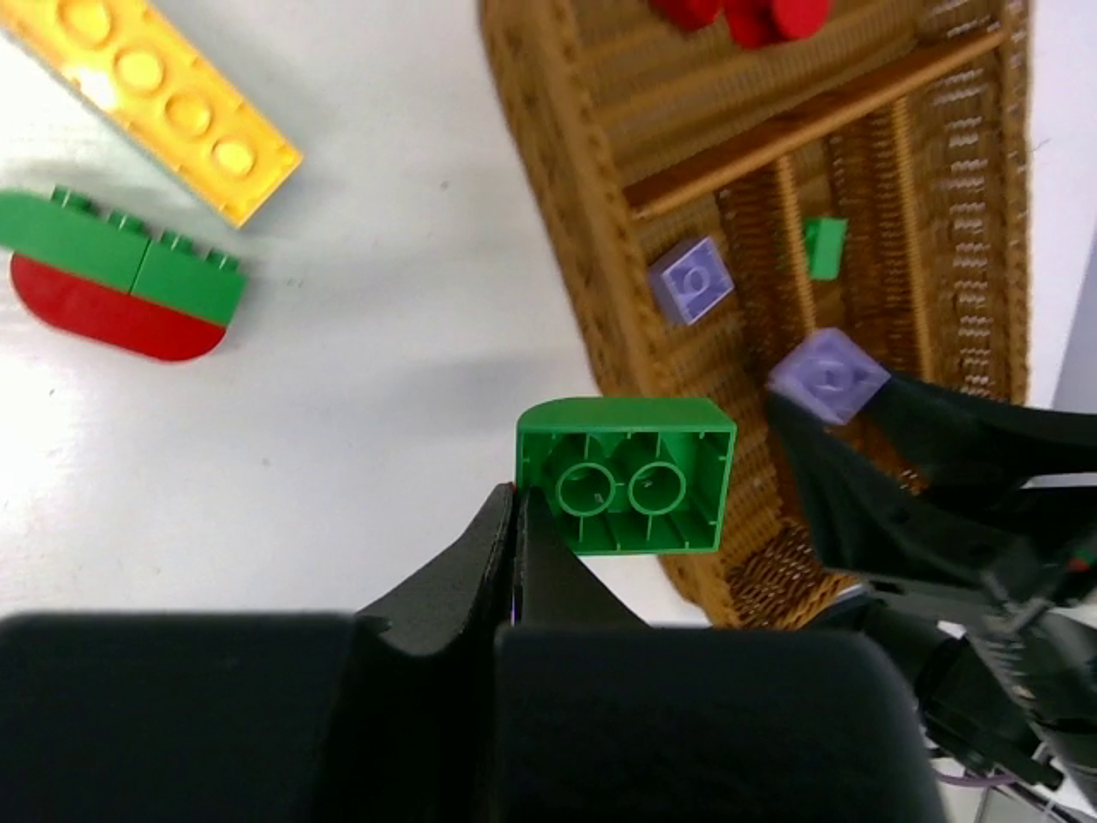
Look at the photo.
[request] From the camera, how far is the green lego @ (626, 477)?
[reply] Around 14.8 cm.
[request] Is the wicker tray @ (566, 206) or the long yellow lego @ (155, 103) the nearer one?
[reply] The long yellow lego.
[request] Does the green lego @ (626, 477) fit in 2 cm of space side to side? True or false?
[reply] False.
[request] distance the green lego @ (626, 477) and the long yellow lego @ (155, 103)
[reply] Around 17.8 cm.
